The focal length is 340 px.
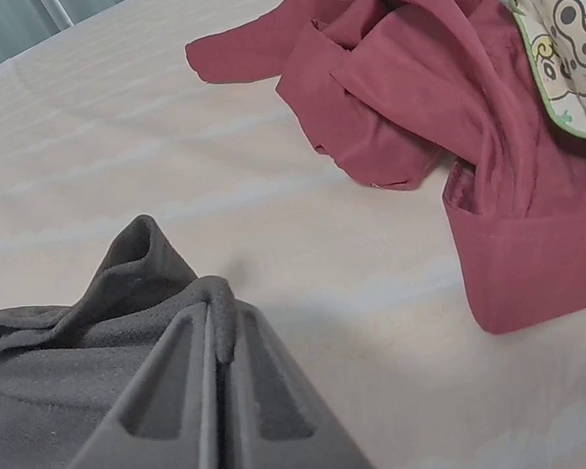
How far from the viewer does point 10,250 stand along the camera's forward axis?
0.23 meters

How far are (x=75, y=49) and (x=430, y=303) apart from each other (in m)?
0.83

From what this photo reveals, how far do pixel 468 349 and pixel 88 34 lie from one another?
0.92 meters

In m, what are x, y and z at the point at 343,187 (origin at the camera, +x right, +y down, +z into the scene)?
(0.028, -0.025, 0.193)

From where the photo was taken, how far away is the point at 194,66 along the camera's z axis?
0.28 meters

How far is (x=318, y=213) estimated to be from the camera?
0.615 feet

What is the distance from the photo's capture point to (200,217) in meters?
0.20

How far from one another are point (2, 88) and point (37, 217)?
2.271 feet

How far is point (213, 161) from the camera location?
0.762ft

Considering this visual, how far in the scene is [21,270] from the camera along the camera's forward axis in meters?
0.21

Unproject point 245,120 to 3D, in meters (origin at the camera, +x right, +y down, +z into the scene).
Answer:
(-0.035, -0.086, 0.250)

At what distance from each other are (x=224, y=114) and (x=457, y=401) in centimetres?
23.9

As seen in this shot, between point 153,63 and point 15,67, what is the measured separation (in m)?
0.80

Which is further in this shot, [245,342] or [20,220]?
[20,220]

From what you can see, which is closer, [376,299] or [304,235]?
[376,299]

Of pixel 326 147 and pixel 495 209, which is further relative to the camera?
pixel 326 147

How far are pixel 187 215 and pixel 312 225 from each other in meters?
0.08

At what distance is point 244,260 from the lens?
0.597 ft

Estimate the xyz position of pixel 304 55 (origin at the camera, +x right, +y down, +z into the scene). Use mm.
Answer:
(11, -112, 201)

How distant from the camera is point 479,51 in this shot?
12.7cm

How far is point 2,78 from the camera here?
0.69 metres

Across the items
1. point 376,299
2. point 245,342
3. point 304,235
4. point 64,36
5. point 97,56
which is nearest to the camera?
point 245,342

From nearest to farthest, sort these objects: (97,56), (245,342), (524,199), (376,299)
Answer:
(245,342) → (524,199) → (376,299) → (97,56)
